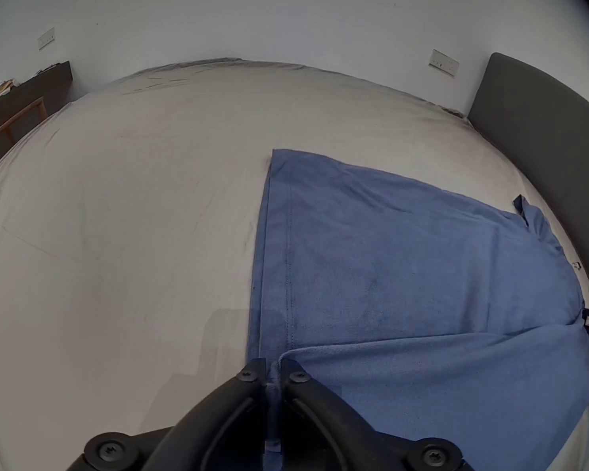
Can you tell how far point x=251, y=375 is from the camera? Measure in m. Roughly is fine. 0.09 meters or so.
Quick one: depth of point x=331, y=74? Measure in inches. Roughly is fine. Close to 32 inches.
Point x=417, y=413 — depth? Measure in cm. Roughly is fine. Approximately 11 centimeters.
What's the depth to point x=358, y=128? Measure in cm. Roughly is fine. About 36 centimeters.
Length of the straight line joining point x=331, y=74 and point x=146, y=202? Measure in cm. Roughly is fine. Somewhere around 97 centimeters.
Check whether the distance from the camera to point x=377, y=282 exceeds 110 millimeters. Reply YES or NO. YES
